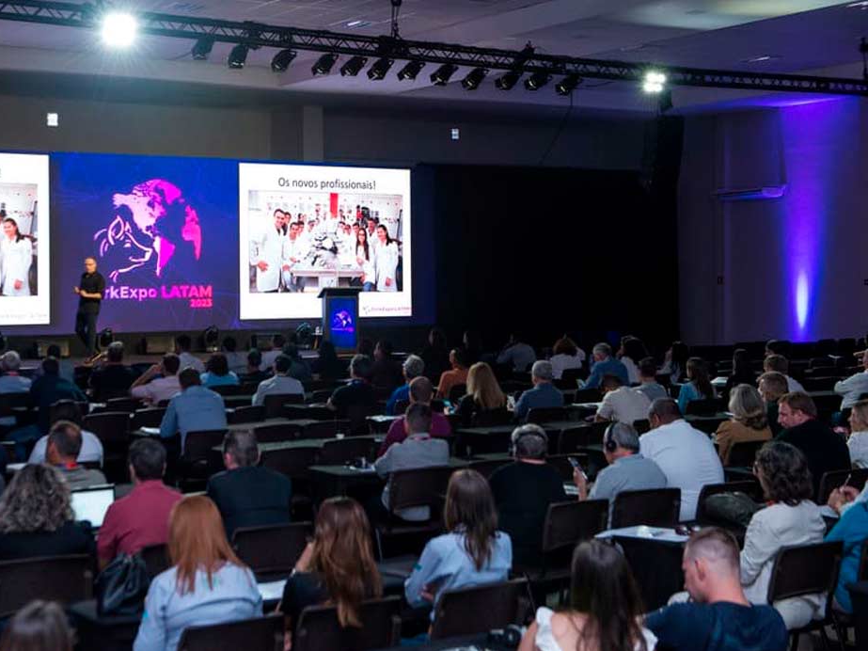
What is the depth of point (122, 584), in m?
4.719
